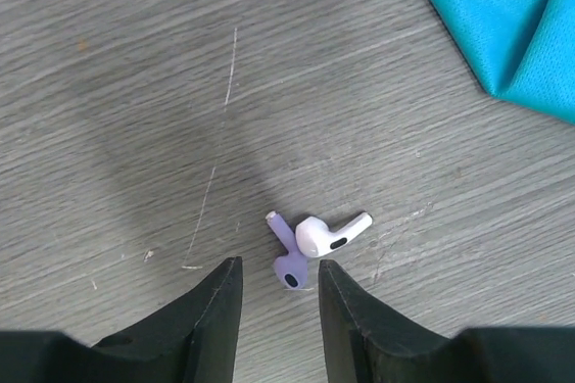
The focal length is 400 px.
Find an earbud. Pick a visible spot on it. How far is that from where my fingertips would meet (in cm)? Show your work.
Where the fingertips would meet: at (279, 268), depth ≈ 14.9 cm
Earbud: at (317, 241), depth ≈ 16.1 cm
Ahead = object depth - fingertip depth = 16.1 - 14.9 = 1.2 cm
Right of the fingertips ≈ 1.5 cm
Down from the fingertips ≈ -0.9 cm
Straight-line distance = √(ahead² + right² + down²) = √(1.2² + 1.5² + (-0.9)²) = 2.1 cm
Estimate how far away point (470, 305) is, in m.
0.188
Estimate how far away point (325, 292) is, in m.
0.126
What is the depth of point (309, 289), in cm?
17.6
